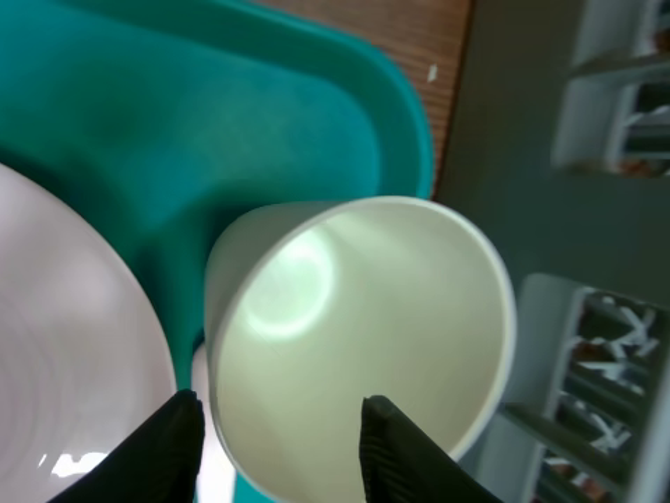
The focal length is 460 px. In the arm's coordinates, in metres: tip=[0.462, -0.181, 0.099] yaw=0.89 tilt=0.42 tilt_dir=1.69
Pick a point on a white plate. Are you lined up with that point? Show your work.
White plate: pixel (4, 369)
Spot straight below the gripper: (212, 305)
Error right in the image ~ -0.074 m
Error up in the image ~ -0.018 m
Image right, in the arm's axes = (cos(yaw), sin(yaw)) = (cos(0.89), sin(0.89)) = (0.629, 0.777)
Image up, in the arm's axes = (-sin(yaw), cos(yaw)) = (-0.777, 0.629)
Move = error right * image right + error up * image up = -0.074 * (0.629, 0.777) + (-0.018) * (-0.777, 0.629) = (-0.033, -0.069) m
Goal = tip + move = (0.462, -0.181) + (-0.033, -0.069) = (0.429, -0.250) m
Distance to move = sqrt((-0.033)**2 + (-0.069)**2) = 0.076 m
Lined up (within 0.02 m)? 0.076 >= 0.02, so no
